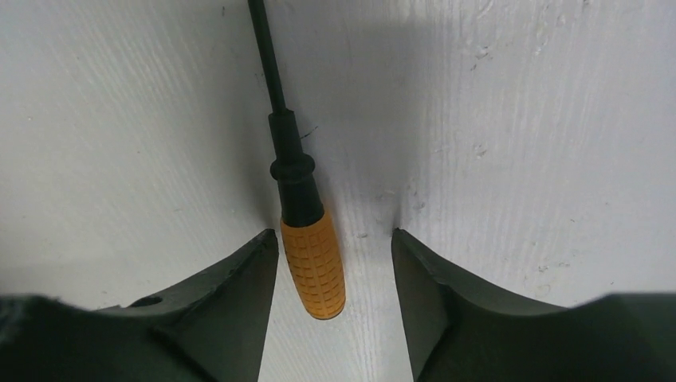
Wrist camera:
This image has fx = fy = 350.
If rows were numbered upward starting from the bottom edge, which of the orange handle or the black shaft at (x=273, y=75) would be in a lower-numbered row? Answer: The orange handle.
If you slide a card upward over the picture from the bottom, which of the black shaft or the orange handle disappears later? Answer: The black shaft.
